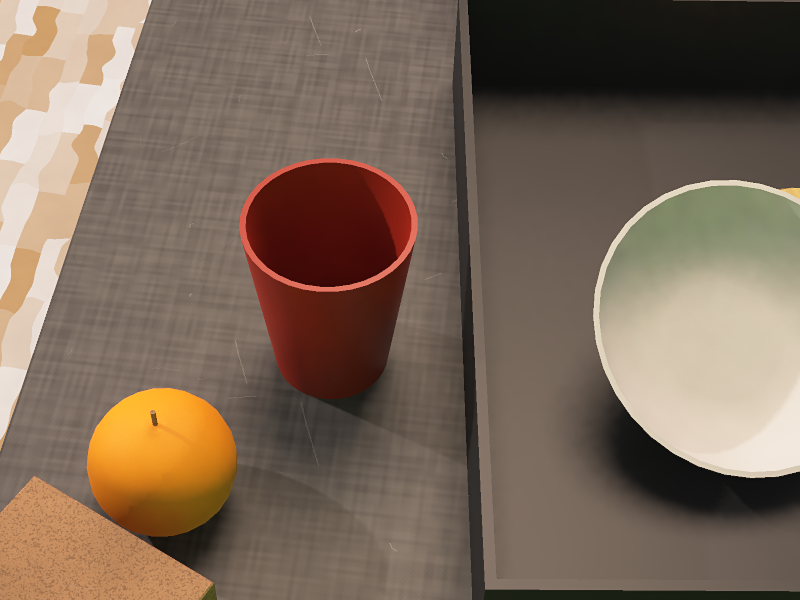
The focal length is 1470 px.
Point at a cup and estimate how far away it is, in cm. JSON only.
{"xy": [329, 247], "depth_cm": 79.2}
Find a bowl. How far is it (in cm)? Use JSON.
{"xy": [708, 325], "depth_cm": 78.8}
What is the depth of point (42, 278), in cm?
186.3
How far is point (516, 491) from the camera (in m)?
0.75
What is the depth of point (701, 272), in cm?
79.6
